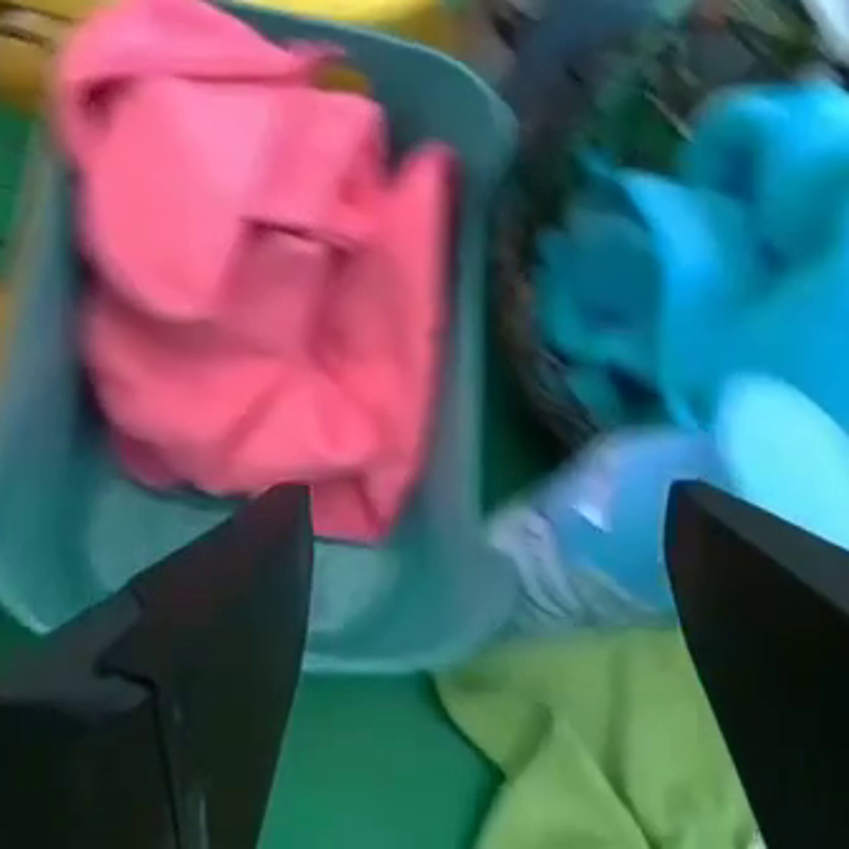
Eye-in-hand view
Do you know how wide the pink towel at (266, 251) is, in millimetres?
Maybe 160 millimetres.
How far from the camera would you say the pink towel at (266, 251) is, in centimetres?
34.0 centimetres, roughly.
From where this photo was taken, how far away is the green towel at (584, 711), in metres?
That's 0.408 metres.
